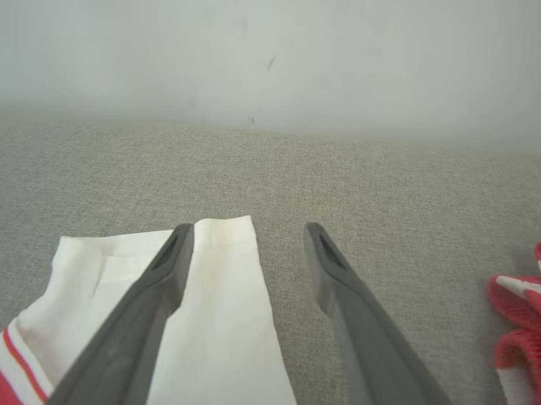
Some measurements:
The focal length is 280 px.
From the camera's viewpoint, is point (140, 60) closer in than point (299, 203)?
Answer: no
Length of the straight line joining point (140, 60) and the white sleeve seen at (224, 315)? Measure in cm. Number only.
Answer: 34.4
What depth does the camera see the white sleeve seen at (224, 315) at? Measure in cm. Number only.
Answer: 14.8
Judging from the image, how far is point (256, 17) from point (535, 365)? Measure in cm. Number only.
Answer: 33.8
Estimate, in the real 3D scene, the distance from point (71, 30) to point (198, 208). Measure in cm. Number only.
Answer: 32.5
